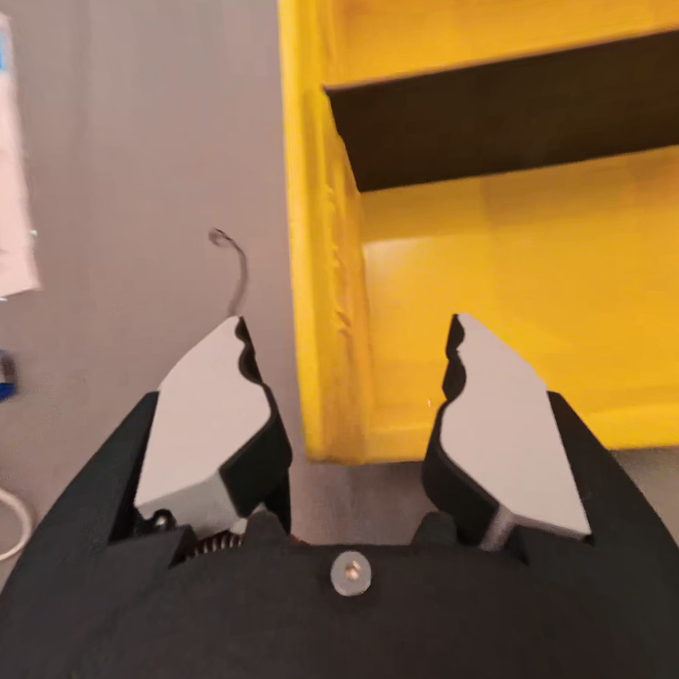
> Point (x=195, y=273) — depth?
Around 0.217m
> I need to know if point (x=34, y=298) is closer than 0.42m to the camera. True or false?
True
